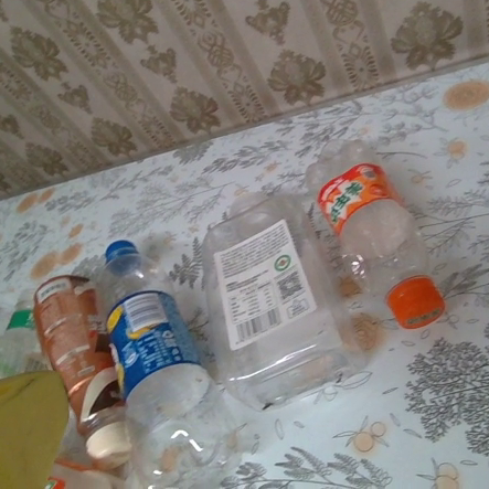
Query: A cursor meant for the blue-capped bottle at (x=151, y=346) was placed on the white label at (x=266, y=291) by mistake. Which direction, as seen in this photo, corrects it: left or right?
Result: left
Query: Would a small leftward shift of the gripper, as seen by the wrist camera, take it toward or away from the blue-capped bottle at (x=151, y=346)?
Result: toward
